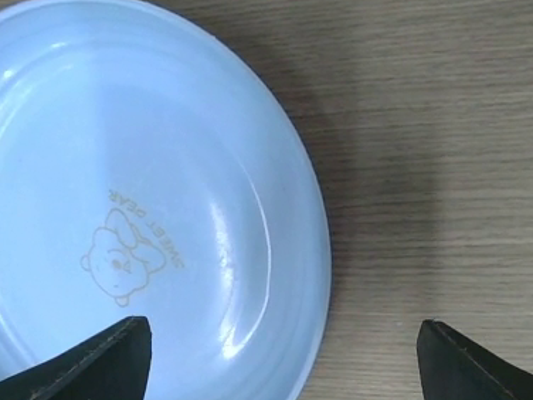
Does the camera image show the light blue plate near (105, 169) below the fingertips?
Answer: Nope.
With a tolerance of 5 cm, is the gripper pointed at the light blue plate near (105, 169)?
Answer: Nope.
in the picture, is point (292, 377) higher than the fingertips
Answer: Nope.
